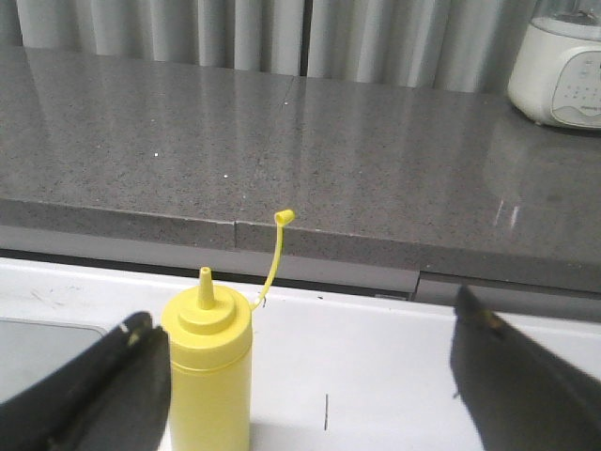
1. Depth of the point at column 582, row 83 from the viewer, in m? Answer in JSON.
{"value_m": 0.792}
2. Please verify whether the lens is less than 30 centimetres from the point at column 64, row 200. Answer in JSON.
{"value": false}
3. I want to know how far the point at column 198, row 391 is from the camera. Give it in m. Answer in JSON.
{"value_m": 0.301}
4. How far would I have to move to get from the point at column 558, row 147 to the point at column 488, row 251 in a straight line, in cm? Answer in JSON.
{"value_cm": 40.0}
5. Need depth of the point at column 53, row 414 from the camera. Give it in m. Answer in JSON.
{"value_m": 0.071}
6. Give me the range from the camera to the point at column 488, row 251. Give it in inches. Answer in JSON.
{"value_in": 20.3}
